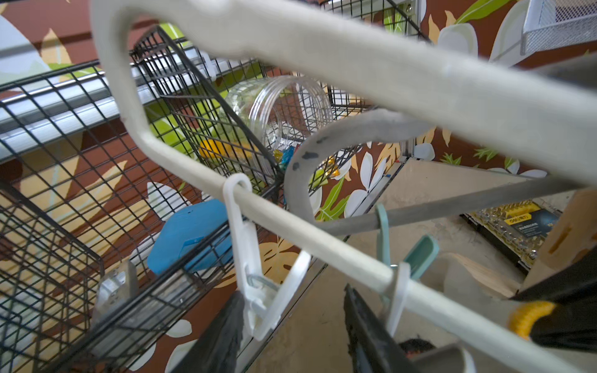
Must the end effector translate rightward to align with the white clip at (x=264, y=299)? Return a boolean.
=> False
